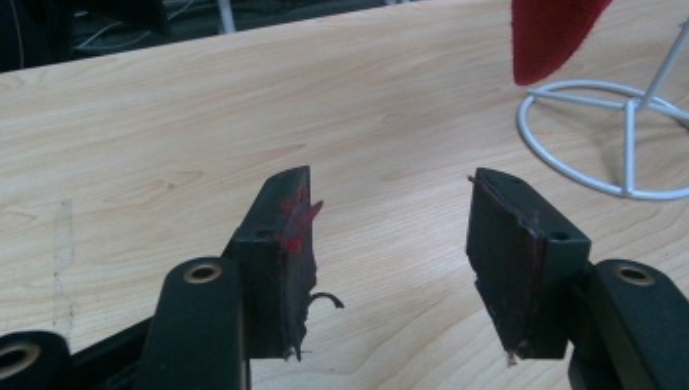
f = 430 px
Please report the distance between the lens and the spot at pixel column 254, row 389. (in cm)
18.7 centimetres
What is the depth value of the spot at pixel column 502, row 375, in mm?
190 millimetres
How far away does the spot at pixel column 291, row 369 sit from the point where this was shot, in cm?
19.3 centimetres
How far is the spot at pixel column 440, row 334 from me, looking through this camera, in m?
0.204 metres
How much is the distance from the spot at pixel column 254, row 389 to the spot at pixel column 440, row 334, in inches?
3.5 inches
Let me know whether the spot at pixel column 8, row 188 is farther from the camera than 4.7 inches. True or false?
true
